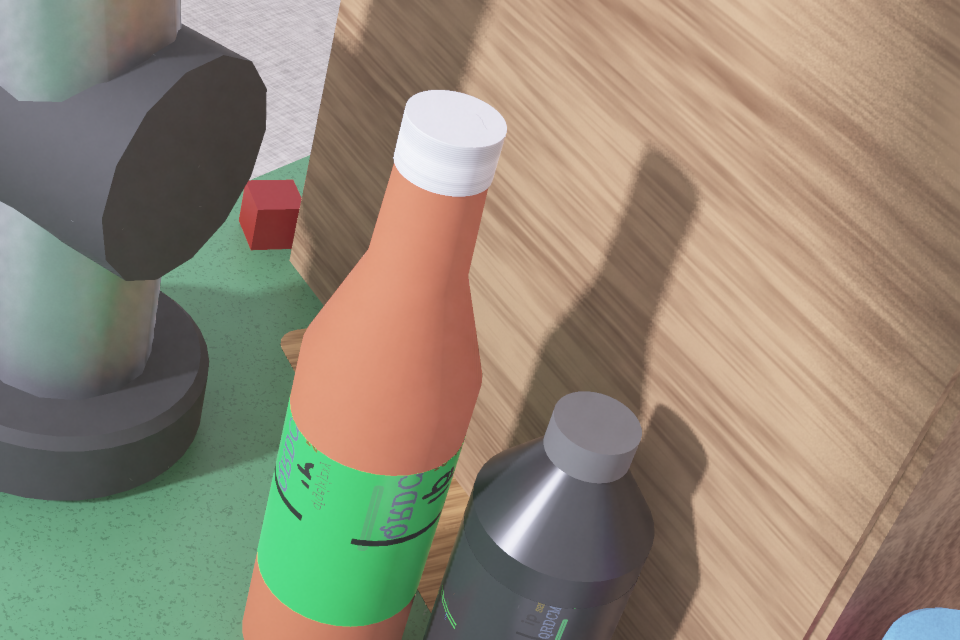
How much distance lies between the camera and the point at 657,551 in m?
0.544

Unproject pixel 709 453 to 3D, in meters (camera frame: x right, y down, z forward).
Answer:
(0.078, 0.045, 0.511)

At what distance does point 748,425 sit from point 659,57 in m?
0.125

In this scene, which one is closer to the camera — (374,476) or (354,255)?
(374,476)

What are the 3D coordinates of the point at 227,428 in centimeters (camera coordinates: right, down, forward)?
(-10.8, 4.7, 64.3)

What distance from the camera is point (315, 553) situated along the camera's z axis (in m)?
0.504

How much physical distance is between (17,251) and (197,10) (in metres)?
1.878

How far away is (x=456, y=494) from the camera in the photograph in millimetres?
644

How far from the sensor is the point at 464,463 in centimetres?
64.3

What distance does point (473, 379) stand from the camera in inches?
18.84

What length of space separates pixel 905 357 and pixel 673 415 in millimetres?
108

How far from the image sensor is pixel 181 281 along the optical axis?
71.3 cm

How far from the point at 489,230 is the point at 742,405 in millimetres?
146

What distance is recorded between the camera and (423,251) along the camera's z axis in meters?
0.442

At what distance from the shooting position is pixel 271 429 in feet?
2.129

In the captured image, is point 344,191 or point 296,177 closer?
point 344,191

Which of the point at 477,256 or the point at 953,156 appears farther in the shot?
the point at 477,256

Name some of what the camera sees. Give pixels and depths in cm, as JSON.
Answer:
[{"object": "cube", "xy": [270, 213], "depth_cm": 73.3}]
